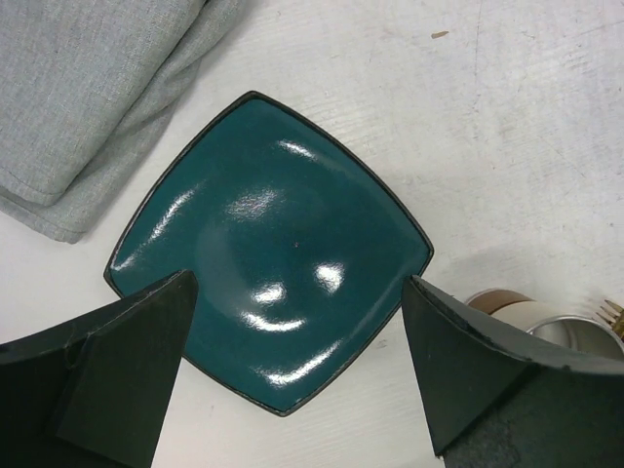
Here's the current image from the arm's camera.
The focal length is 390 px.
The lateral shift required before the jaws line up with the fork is 24 cm right.
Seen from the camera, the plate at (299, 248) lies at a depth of 27 cm.
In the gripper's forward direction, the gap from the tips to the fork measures 6 cm.
